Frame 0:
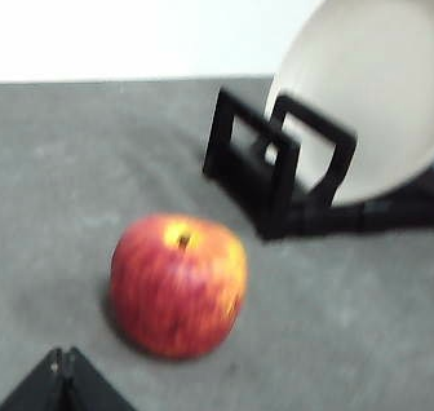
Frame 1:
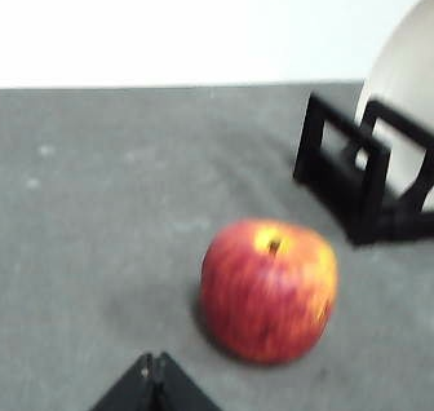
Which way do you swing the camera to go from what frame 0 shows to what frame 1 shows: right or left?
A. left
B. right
A
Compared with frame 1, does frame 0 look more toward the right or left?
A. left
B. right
B
